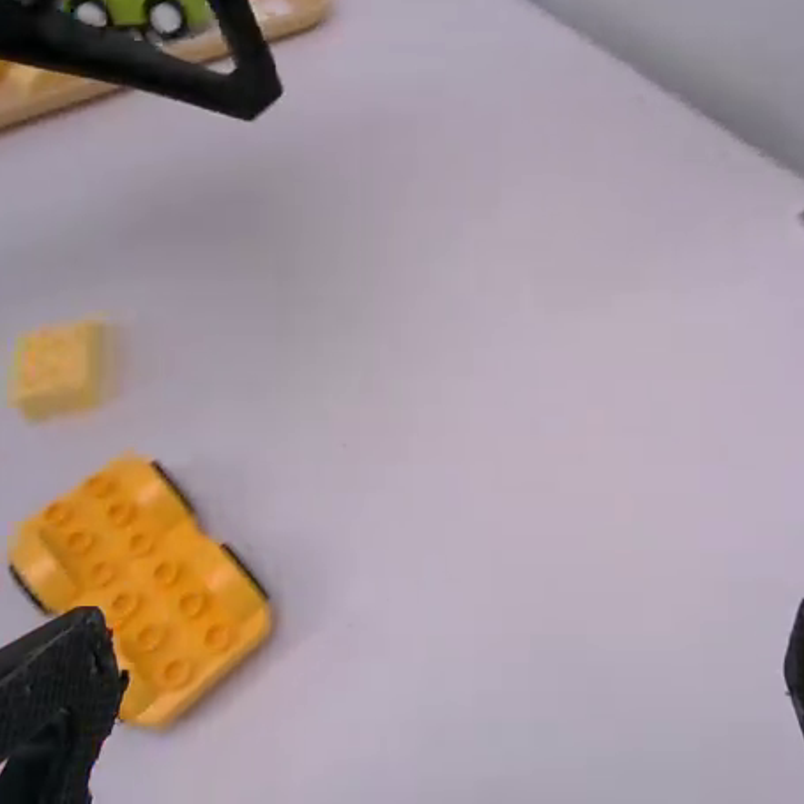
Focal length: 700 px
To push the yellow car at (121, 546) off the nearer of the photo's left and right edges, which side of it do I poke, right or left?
Right

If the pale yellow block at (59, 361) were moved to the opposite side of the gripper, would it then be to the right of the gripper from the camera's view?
Yes

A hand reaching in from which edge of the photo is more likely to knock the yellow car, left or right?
Left

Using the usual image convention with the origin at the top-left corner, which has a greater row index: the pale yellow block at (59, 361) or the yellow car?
The yellow car

